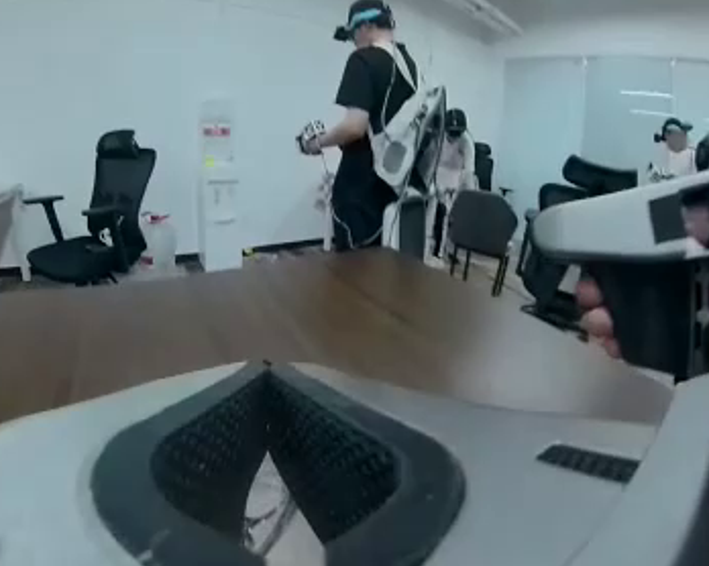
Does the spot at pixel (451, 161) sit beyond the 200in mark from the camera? no
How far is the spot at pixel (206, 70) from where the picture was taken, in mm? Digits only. 1685
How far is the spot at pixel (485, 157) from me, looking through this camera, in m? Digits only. 3.912
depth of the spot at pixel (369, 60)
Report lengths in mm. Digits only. 971
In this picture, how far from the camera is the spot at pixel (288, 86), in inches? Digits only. 83.8
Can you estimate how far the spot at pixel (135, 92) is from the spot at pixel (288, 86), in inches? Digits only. 48.3
